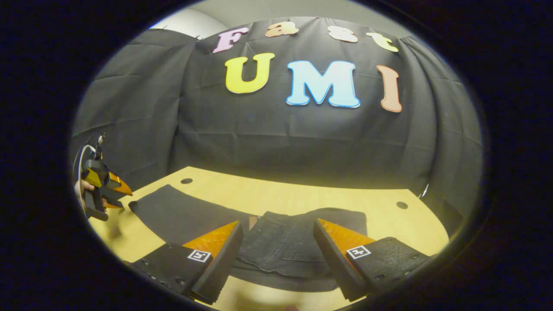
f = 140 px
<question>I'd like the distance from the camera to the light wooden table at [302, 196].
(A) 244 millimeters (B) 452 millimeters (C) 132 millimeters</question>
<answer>B</answer>
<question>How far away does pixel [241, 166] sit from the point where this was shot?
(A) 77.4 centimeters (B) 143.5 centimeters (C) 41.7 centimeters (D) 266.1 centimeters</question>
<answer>A</answer>
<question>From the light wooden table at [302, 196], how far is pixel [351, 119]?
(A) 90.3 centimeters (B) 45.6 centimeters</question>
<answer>B</answer>
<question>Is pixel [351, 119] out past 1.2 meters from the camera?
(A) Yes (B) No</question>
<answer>B</answer>
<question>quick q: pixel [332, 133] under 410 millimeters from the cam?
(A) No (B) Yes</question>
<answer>A</answer>
